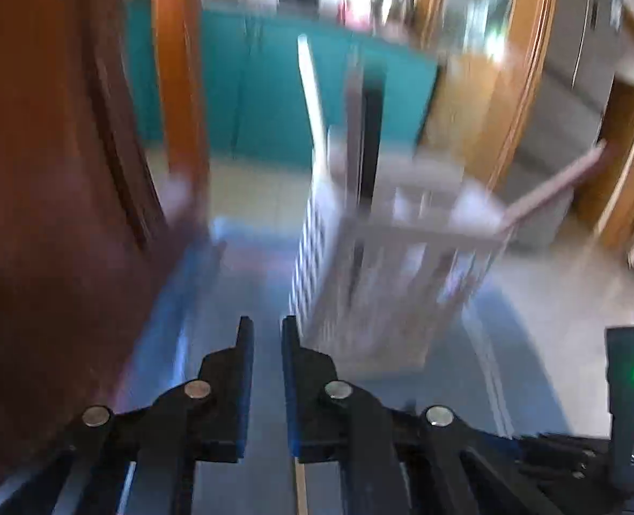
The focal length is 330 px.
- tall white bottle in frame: no
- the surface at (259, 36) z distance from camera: 1138 mm
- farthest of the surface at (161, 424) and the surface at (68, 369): the surface at (68, 369)
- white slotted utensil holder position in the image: (386, 274)
